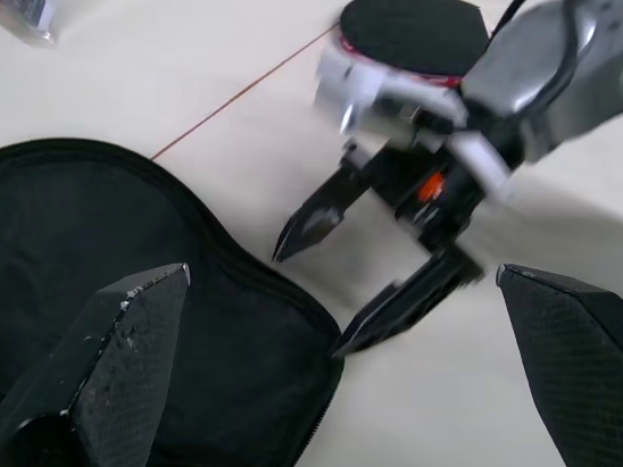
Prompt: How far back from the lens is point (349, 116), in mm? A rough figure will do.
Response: About 192 millimeters

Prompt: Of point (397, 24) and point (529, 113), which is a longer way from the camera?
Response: Point (397, 24)

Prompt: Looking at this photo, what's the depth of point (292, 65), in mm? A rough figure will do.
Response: About 405 millimeters

